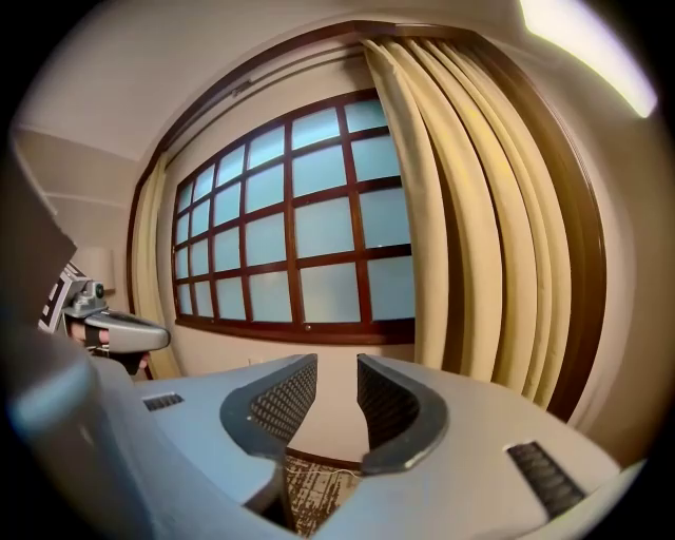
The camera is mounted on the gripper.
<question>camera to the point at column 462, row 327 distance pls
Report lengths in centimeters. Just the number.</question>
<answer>35.1</answer>
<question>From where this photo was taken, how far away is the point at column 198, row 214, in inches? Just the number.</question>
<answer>31.9</answer>
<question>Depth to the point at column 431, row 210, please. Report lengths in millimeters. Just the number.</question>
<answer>345</answer>
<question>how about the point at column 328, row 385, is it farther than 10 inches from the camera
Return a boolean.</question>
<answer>True</answer>
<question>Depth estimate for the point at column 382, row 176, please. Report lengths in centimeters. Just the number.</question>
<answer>53.9</answer>
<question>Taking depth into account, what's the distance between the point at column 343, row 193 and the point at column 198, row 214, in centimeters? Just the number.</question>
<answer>96.7</answer>
